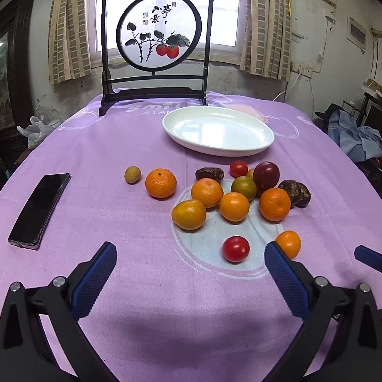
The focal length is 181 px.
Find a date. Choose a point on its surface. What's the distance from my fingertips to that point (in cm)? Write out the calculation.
Where the fingertips would meet: pixel (189, 240), depth ≈ 13.1 cm
Date: pixel (209, 174), depth ≈ 25.8 cm
Ahead = object depth − fingertip depth = 25.8 − 13.1 = 12.7 cm
Right of the fingertips ≈ 2.9 cm
Down from the fingertips ≈ -6.3 cm
Straight-line distance = √(ahead² + right² + down²) = √(12.7² + 2.9² + (-6.3)²) = 14.5 cm
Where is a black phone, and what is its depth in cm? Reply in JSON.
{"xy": [39, 205], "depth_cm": 22.2}
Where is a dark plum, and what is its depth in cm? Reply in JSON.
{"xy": [266, 175], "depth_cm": 23.2}
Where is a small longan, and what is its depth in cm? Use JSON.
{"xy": [132, 174], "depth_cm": 26.9}
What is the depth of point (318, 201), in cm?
26.6
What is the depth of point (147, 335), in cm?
12.9
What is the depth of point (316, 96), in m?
1.016
